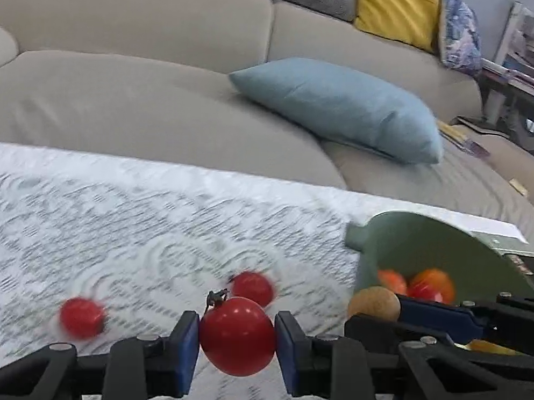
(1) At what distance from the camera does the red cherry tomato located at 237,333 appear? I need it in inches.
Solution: 5.4 inches
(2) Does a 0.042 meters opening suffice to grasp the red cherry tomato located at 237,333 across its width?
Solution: yes
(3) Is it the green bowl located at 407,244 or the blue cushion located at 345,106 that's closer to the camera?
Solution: the green bowl
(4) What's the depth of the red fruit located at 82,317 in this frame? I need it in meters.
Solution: 0.238 meters
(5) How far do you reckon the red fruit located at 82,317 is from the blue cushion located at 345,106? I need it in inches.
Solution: 25.7 inches
